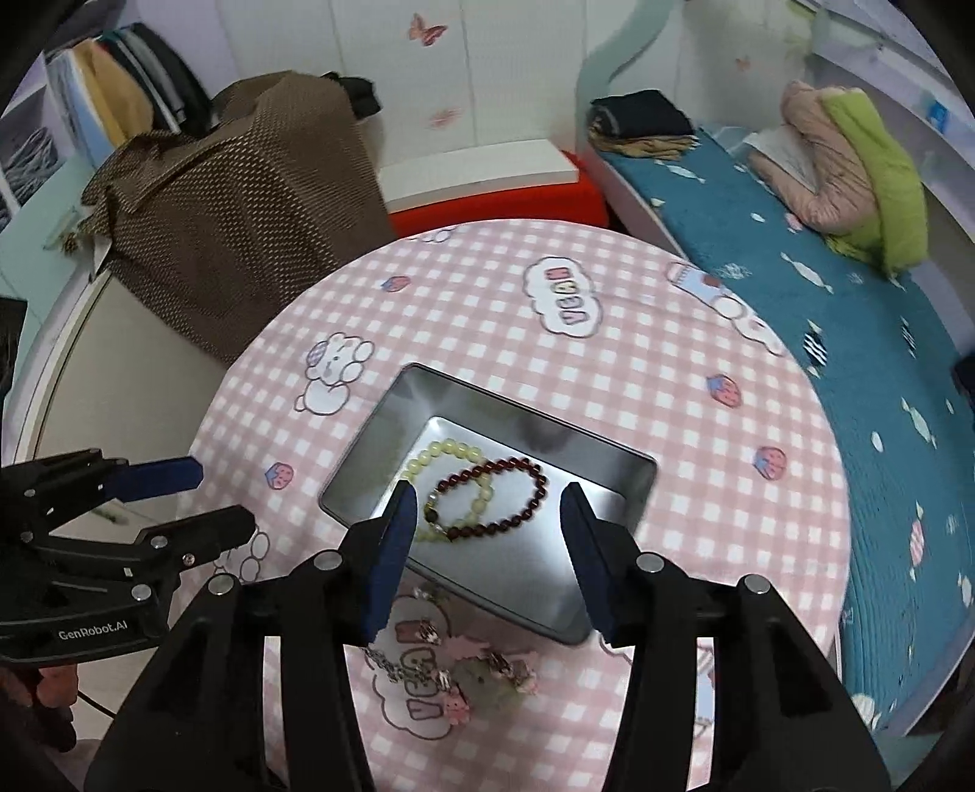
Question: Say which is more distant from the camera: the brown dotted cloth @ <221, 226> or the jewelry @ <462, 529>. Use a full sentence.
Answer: Of the brown dotted cloth @ <221, 226> and the jewelry @ <462, 529>, the camera is farther from the brown dotted cloth.

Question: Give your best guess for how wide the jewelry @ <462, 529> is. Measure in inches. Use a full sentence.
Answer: Edge to edge, the jewelry @ <462, 529> spans 1.7 inches.

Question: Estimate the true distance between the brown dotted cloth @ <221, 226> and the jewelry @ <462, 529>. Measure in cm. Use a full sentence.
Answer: The jewelry @ <462, 529> lies at a distance from the brown dotted cloth @ <221, 226> of about 65.9 centimeters.

